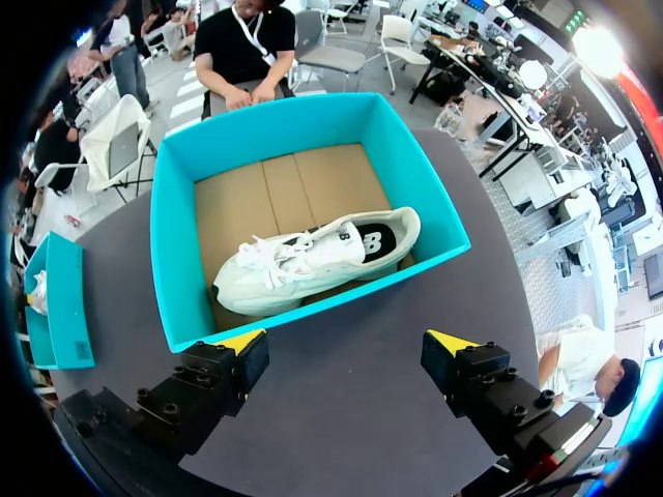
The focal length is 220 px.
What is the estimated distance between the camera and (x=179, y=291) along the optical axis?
0.678 feet

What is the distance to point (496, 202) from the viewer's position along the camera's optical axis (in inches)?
62.29

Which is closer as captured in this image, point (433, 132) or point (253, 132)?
point (253, 132)

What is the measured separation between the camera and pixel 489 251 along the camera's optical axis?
0.432 meters

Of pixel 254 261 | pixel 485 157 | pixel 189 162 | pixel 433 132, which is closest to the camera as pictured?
pixel 254 261

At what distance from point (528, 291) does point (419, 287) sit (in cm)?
183.6

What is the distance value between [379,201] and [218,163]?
0.311 m

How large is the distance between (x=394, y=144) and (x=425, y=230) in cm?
15.2

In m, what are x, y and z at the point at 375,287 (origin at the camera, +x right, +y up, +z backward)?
(0.028, -0.032, -0.213)

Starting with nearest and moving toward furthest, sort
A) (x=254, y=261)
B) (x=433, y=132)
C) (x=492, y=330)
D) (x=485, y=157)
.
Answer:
1. (x=254, y=261)
2. (x=492, y=330)
3. (x=433, y=132)
4. (x=485, y=157)

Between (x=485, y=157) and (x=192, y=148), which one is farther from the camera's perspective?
(x=485, y=157)

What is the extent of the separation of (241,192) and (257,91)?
2.015ft

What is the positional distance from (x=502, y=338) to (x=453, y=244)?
31.4 cm

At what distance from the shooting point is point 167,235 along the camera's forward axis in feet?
0.672

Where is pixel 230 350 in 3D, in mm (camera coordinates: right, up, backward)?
(-47, -39, -74)

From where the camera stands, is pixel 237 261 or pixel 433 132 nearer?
pixel 237 261

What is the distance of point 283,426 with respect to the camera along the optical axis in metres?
0.264

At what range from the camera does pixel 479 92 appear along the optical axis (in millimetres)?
2353

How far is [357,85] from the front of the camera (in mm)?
1646

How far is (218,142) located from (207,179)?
0.094 meters

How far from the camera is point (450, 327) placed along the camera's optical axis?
36.4cm

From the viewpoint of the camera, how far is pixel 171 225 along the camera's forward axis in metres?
0.222

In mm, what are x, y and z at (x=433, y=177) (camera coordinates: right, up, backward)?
(121, 108, -273)
